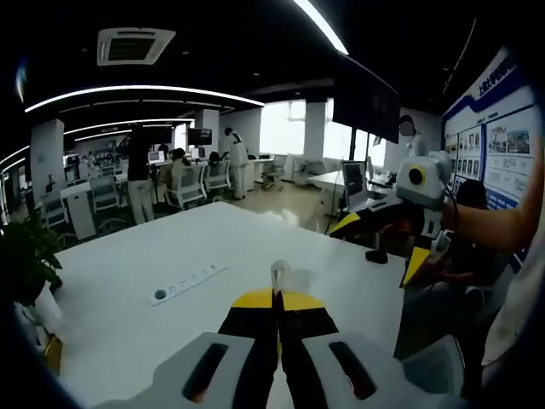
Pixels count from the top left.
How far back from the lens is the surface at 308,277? 54.5 cm
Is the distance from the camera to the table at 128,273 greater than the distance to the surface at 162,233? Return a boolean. False
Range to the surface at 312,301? 8.4 cm
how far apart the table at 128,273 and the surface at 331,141 505.1 cm
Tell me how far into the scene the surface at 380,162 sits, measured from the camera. 391.7 cm
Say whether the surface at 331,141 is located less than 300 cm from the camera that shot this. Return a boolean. False
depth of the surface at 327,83 332.5 cm
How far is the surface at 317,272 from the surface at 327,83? 420.1 cm
